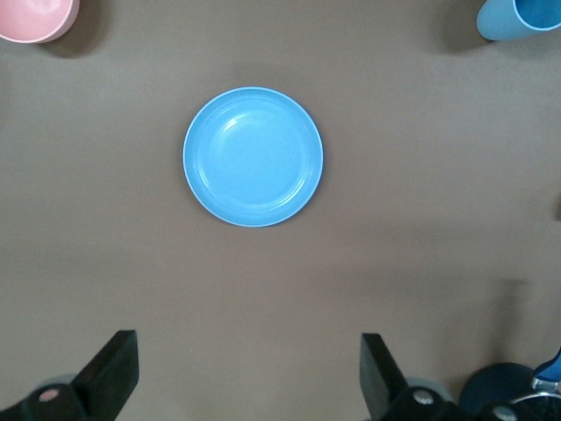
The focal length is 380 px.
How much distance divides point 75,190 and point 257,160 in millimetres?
278

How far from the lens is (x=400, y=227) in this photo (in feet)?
1.916

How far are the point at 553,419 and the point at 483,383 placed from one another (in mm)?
97

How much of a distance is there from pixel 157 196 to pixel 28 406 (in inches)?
19.19

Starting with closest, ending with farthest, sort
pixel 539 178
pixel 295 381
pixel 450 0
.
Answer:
pixel 450 0
pixel 539 178
pixel 295 381

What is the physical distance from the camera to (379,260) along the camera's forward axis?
59.4cm

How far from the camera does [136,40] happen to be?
52.2cm

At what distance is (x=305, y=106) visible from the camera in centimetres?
54.5

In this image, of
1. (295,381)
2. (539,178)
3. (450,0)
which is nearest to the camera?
(450,0)

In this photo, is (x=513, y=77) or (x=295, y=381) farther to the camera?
(x=295, y=381)

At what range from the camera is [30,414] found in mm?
99

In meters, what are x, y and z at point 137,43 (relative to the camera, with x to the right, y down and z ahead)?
(-0.201, -0.235, 0.523)

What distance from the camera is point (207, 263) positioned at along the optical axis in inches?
23.27

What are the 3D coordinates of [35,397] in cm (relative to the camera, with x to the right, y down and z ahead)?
(-6.7, 5.1, 10.3)

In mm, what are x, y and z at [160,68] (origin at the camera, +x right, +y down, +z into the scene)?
(-171, -202, 530)

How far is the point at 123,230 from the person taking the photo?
578 millimetres

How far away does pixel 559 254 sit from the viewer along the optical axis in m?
0.597

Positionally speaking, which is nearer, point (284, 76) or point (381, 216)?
point (284, 76)

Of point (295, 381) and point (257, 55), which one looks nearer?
point (257, 55)

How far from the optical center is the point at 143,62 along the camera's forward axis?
52.8cm

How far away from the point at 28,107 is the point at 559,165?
31.10 inches

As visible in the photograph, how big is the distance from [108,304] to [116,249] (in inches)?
3.69

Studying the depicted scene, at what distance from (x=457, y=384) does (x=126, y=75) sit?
719 millimetres
